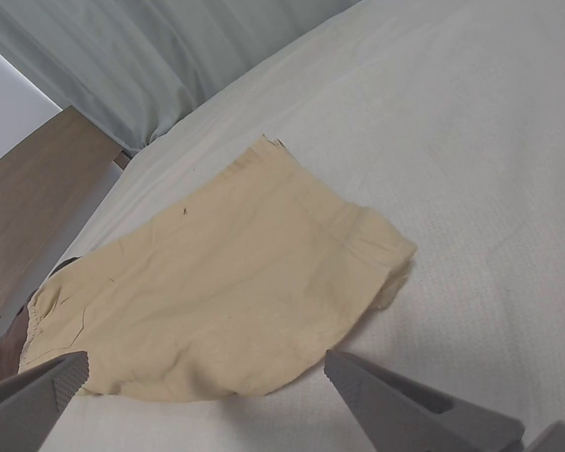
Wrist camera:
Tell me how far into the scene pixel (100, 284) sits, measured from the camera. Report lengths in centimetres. about 28.2 centimetres
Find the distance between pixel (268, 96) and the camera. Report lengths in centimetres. about 48.8 centimetres
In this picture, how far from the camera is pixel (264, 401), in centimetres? about 12.4 centimetres
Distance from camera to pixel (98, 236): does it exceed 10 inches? yes
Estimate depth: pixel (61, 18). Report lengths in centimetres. about 64.5 centimetres
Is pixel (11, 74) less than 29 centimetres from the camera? no
